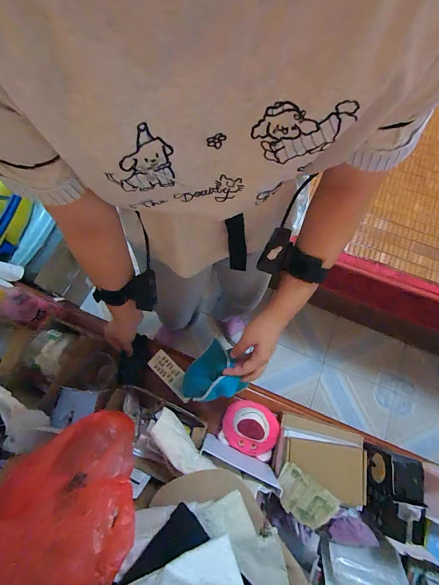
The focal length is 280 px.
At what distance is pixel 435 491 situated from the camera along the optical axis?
48.3cm

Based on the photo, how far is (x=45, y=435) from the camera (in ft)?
1.431

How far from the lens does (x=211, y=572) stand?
0.275 metres

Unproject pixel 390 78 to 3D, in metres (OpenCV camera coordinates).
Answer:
(0.110, -0.138, 0.181)

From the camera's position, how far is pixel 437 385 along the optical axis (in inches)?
46.17

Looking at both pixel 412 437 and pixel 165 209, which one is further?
pixel 412 437

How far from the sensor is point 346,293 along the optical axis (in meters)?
0.906

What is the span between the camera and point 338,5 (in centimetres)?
15.2

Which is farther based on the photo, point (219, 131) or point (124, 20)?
point (219, 131)

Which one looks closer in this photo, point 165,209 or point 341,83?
point 341,83

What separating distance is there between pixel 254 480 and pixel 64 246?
3.746 feet

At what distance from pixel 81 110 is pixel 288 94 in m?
0.145

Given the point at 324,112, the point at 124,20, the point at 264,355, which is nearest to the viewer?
the point at 124,20

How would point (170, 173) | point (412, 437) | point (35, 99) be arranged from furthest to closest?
point (412, 437) > point (170, 173) > point (35, 99)

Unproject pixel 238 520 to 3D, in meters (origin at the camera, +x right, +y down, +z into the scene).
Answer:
(0.023, 0.283, 0.347)

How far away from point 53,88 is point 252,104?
0.443 feet

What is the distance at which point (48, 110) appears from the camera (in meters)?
0.181

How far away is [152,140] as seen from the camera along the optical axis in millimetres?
220

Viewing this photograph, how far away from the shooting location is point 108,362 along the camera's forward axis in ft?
1.947

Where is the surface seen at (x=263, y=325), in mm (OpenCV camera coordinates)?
(68, 51, 431)

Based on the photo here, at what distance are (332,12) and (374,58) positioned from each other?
0.038 m

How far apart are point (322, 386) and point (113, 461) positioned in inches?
39.80

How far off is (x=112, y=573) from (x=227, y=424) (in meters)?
0.307
